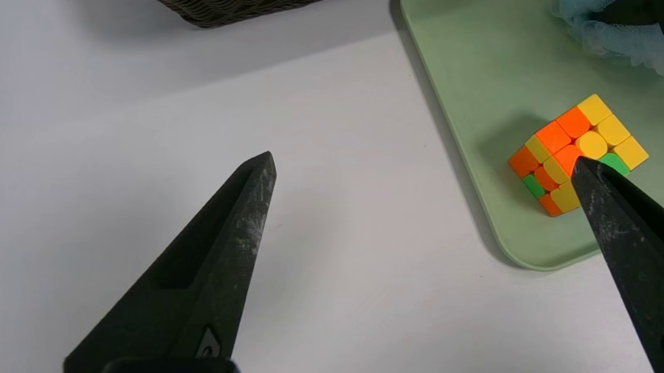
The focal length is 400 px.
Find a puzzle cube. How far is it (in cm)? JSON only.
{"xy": [587, 133], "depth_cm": 25.9}
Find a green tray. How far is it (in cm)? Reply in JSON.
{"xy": [512, 71], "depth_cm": 33.3}
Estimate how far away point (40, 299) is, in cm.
27.2
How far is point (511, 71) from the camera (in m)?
0.333
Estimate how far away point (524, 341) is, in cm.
27.7
